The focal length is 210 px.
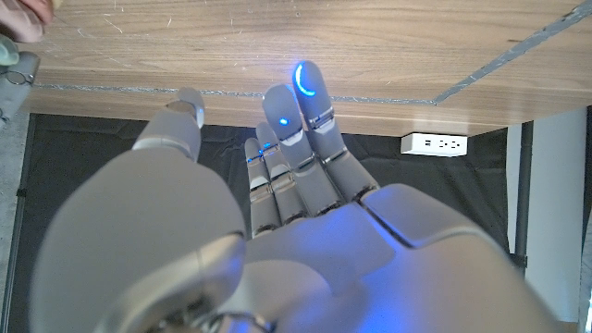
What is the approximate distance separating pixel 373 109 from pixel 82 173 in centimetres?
92.9

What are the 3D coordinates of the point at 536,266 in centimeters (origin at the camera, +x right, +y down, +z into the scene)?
(57.2, 20.5, 48.5)

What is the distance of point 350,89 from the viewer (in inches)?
12.98

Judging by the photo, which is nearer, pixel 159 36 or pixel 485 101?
pixel 159 36

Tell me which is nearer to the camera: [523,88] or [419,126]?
[523,88]

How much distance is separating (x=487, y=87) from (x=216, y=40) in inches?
14.20

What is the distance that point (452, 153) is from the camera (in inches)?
21.26

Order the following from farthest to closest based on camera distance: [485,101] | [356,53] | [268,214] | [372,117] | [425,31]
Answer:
[372,117] > [485,101] > [356,53] > [425,31] > [268,214]

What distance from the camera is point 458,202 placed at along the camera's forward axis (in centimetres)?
57.0

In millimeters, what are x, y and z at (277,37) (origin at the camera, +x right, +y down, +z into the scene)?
(-16, -133, 223)

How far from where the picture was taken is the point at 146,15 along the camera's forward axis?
20.8 centimetres

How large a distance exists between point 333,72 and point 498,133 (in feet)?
1.734

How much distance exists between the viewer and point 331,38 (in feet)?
0.712

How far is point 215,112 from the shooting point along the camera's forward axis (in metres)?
0.517

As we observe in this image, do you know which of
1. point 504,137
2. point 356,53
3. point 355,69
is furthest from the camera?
point 504,137

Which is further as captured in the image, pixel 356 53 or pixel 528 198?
pixel 528 198

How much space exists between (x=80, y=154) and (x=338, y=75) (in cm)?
89.9

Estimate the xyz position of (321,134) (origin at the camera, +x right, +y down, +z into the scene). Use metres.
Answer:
(0.016, -0.018, 0.113)

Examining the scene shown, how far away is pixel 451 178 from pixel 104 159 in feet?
3.569

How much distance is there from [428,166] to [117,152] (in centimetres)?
98.0

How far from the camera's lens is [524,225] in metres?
0.482

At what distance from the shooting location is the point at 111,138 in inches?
27.42

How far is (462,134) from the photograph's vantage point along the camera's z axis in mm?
519
